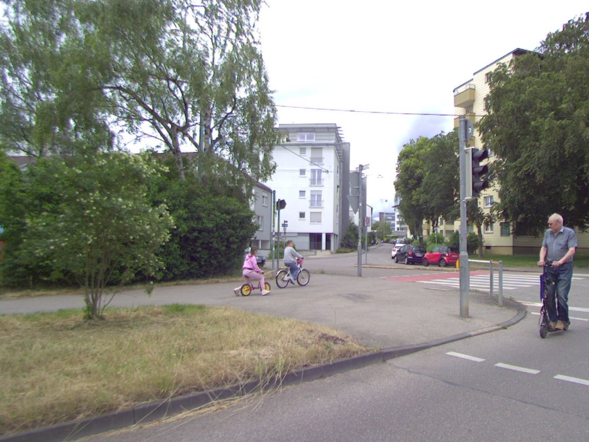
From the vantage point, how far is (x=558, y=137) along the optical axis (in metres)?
25.4

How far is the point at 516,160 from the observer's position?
28.9m

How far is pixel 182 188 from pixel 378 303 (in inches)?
348

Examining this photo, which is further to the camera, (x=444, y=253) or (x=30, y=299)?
(x=444, y=253)

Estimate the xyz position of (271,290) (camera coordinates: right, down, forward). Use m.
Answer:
(-0.60, 1.79, 11.77)

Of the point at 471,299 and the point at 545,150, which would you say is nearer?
the point at 471,299

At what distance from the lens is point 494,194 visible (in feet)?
147

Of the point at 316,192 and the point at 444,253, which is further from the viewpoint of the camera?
the point at 316,192

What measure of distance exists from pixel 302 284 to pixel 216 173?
667 centimetres

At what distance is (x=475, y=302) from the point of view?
9.16m

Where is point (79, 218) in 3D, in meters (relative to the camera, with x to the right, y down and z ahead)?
(-3.37, -0.04, 7.21)

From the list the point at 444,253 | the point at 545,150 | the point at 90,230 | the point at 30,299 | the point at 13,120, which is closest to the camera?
the point at 90,230

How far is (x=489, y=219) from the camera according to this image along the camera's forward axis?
38590mm

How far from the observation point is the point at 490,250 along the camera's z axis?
45.1m

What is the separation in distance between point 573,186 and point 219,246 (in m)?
23.9

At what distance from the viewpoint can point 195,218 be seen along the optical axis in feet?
51.5

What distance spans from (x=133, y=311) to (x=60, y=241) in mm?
2392

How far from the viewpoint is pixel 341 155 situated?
75.5 m

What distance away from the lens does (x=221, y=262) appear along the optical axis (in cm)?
1572

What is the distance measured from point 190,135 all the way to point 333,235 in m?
45.7

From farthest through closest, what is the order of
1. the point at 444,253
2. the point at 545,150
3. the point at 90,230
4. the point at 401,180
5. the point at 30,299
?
the point at 401,180 → the point at 444,253 → the point at 545,150 → the point at 30,299 → the point at 90,230

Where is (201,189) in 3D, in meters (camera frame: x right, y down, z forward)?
(-3.32, -1.07, 16.11)

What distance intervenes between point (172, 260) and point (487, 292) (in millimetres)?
9314
